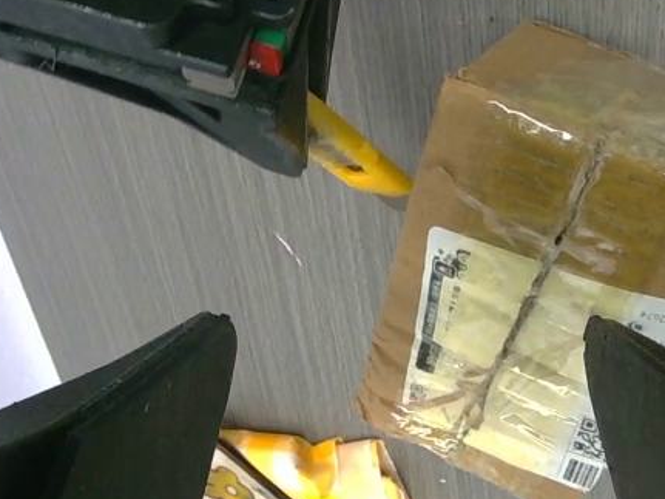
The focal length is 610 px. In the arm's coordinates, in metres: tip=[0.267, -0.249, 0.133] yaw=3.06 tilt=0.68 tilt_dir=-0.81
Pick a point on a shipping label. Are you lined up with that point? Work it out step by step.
Shipping label: at (506, 342)
Where the gripper would land, going straight down: (442, 296)
Offset right in the image ≈ 0.017 m
Offset up in the image ≈ -0.012 m
Image right, in the arm's axes = (cos(yaw), sin(yaw)) = (cos(3.06), sin(3.06)) = (-0.997, 0.082)
Image up, in the arm's axes = (-sin(yaw), cos(yaw)) = (-0.082, -0.997)
Move = offset right × image right + offset up × image up = 0.017 × (-0.997, 0.082) + (-0.012) × (-0.082, -0.997) = (-0.016, 0.013) m
New position = tip + move = (0.267, -0.249) + (-0.016, 0.013) = (0.251, -0.236) m
Length of the move = √((-0.016)² + 0.013²) = 0.021 m
Lined up (within 0.02 m)? 0.021 ≥ 0.02, so no
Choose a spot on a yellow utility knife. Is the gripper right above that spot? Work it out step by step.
Yellow utility knife: at (352, 156)
Where the gripper would land, going straight down: (442, 296)
Offset right in the image ≈ -0.048 m
Offset up in the image ≈ 0.024 m
Image right, in the arm's axes = (cos(yaw), sin(yaw)) = (cos(3.06), sin(3.06)) = (-0.997, 0.082)
Image up, in the arm's axes = (-sin(yaw), cos(yaw)) = (-0.082, -0.997)
Move = offset right × image right + offset up × image up = -0.048 × (-0.997, 0.082) + 0.024 × (-0.082, -0.997) = (0.046, -0.028) m
New position = tip + move = (0.267, -0.249) + (0.046, -0.028) = (0.313, -0.277) m
Length of the move = √(0.046² + (-0.028)²) = 0.054 m
Lined up (within 0.02 m)? 0.054 ≥ 0.02, so no
